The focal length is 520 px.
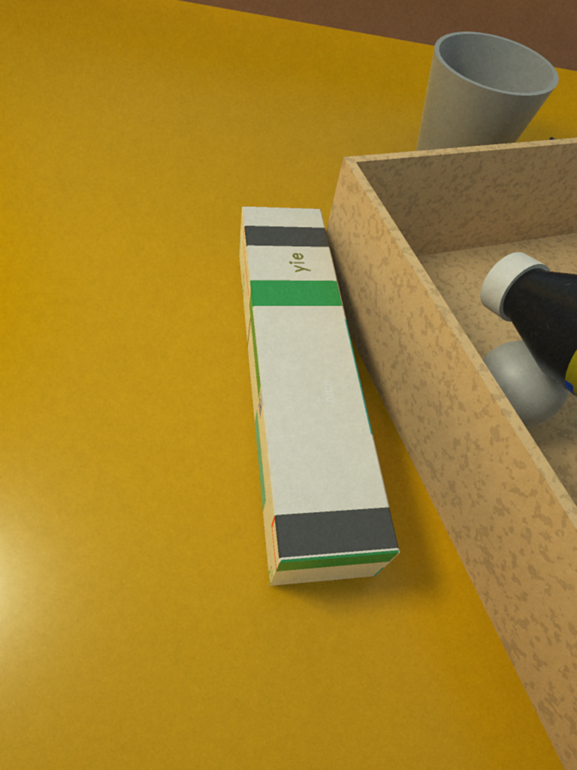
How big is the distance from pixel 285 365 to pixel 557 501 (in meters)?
0.118

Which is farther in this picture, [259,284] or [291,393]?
[259,284]

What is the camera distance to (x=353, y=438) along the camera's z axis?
0.215 meters

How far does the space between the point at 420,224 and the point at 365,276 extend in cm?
7.5

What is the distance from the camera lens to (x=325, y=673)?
0.647ft

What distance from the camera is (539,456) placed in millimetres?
174

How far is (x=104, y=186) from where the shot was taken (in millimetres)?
337

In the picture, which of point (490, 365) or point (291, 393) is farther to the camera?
point (490, 365)

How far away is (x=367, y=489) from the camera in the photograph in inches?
7.98

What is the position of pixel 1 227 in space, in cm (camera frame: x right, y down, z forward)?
(-16.8, -9.2, 30.5)

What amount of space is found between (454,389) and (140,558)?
0.144 meters

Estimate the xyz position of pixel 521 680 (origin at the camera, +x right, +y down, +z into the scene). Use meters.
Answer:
(0.091, 0.116, 0.204)

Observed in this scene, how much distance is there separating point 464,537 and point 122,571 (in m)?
0.143

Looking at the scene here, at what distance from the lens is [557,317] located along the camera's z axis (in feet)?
0.680

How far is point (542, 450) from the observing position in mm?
263

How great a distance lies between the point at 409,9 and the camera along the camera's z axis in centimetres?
59.2

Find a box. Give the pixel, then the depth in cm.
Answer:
(309, 407), 22.1 cm

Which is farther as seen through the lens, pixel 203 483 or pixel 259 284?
pixel 259 284
